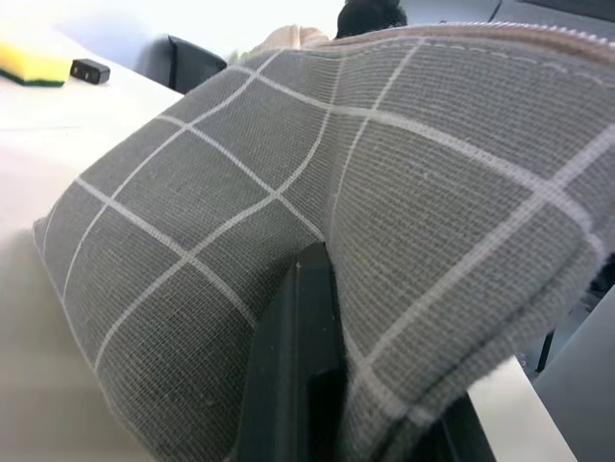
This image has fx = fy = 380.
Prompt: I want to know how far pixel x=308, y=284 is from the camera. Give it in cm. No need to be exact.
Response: Roughly 7 cm.

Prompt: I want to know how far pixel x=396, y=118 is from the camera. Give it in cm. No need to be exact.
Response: Roughly 8 cm.

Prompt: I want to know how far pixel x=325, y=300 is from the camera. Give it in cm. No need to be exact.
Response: Roughly 7 cm.

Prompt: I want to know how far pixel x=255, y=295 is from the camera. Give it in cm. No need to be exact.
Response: Roughly 9 cm.

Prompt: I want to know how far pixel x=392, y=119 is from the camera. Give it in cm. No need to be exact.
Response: Roughly 8 cm.

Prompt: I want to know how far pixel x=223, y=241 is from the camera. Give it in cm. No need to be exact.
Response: Roughly 9 cm.

